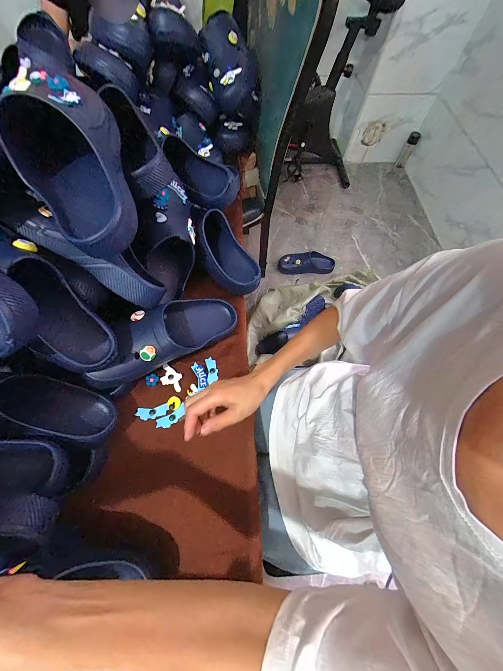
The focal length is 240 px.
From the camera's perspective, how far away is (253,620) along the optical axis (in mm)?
226

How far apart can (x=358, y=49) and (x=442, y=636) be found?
6.168 feet

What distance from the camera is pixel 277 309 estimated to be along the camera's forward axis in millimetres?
1206

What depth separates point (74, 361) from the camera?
0.340 m

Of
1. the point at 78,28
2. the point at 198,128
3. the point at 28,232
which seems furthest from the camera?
the point at 78,28

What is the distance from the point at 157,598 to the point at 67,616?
2.67 inches

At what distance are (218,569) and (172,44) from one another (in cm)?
112.7

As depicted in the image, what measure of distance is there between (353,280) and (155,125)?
1.048 m

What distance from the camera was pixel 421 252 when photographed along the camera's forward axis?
149.1 centimetres

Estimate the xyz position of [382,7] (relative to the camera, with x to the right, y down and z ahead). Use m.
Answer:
(0.506, -1.262, 0.937)

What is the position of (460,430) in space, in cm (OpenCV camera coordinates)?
(16.4, 7.5, 19.0)

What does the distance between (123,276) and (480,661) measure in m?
0.513

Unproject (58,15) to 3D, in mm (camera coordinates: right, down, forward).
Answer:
(-706, -1165, 887)

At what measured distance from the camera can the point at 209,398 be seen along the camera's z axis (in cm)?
34.1

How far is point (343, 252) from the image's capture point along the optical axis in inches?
57.64

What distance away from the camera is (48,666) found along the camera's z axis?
0.168 m

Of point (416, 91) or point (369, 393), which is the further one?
point (416, 91)

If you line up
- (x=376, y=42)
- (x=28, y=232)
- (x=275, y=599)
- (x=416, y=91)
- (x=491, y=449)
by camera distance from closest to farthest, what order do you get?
(x=491, y=449)
(x=275, y=599)
(x=28, y=232)
(x=376, y=42)
(x=416, y=91)

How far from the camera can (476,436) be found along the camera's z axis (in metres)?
0.180

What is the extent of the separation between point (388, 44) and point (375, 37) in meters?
0.082

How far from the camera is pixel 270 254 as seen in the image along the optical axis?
150.4cm

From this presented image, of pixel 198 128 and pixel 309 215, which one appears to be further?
pixel 309 215

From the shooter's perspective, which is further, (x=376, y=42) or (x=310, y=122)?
(x=310, y=122)
